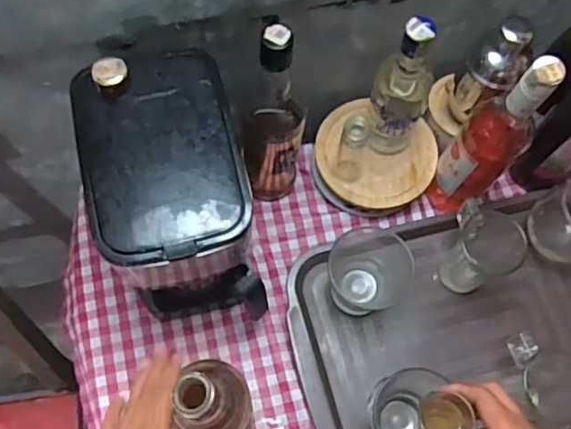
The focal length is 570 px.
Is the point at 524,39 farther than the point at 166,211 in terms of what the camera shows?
Yes

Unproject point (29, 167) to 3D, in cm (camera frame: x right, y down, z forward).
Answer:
(-31.5, -5.7, 70.0)

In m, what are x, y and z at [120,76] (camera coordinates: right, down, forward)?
(-0.142, -0.119, 0.493)

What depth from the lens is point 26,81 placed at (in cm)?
56.4

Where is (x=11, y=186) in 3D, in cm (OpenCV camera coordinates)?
(-34.7, -3.5, 72.2)

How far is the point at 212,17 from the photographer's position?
559 millimetres

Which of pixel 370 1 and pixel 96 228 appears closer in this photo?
pixel 96 228

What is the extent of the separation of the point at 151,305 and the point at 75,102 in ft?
0.886

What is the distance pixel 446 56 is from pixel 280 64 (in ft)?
0.915

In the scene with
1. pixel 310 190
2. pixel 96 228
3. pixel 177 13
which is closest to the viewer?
pixel 96 228

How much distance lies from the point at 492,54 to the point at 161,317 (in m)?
0.481

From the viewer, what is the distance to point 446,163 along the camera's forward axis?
681mm

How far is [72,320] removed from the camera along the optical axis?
68.9cm

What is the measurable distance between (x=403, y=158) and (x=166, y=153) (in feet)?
1.128

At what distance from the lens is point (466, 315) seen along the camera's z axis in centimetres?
69.9

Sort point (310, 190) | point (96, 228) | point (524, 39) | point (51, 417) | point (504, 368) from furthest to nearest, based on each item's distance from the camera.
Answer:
point (51, 417)
point (310, 190)
point (504, 368)
point (524, 39)
point (96, 228)

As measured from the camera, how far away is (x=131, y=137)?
0.485 metres

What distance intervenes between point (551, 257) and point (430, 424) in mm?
310

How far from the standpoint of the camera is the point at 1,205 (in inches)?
30.19

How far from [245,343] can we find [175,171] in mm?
276

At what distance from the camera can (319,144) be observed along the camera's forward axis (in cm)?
72.6

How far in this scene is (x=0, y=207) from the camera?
0.765 meters

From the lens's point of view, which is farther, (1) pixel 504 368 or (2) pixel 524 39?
(1) pixel 504 368
